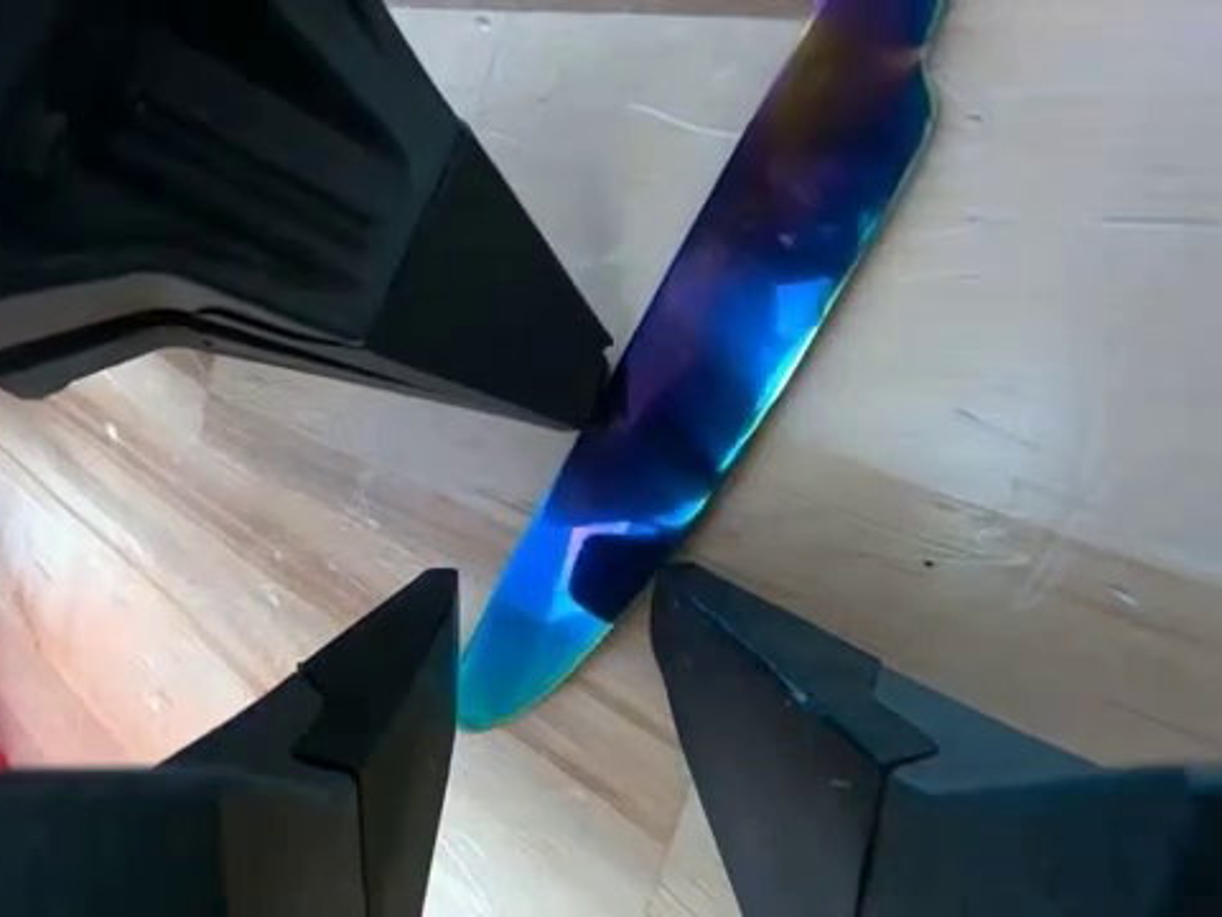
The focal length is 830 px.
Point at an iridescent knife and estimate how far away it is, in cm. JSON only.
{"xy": [777, 243], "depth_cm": 8.8}
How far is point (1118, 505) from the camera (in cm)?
7.2
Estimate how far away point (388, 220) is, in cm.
8.7
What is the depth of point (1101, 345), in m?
0.072
